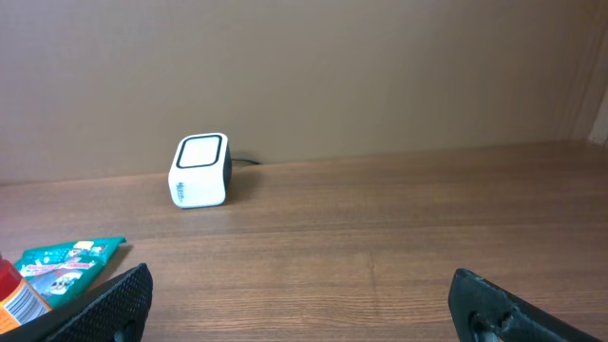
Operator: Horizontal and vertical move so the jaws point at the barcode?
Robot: Relative to where the gripper currently aims, the barcode lies 19.0 centimeters to the left and 10.3 centimeters down.
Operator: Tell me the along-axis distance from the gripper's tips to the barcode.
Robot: In the pointing direction, the distance still to close between the jaws and the barcode is 7.9 centimeters.
